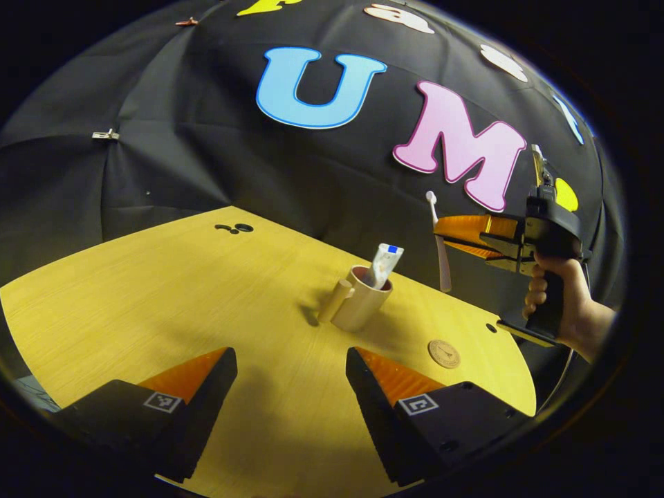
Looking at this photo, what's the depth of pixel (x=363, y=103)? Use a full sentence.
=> From where the picture was taken, pixel (x=363, y=103) is about 43.2 cm away.
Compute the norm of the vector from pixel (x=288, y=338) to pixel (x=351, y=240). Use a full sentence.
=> Measured in 3D, the distance from pixel (x=288, y=338) to pixel (x=351, y=240) is 40.3 cm.
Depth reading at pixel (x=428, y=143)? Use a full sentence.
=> In camera coordinates, pixel (x=428, y=143) has a depth of 44.8 cm.
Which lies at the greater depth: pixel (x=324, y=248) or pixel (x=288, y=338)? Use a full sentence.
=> Comparing how far pixel (x=324, y=248) and pixel (x=288, y=338) are from the camera, the farther is pixel (x=324, y=248).
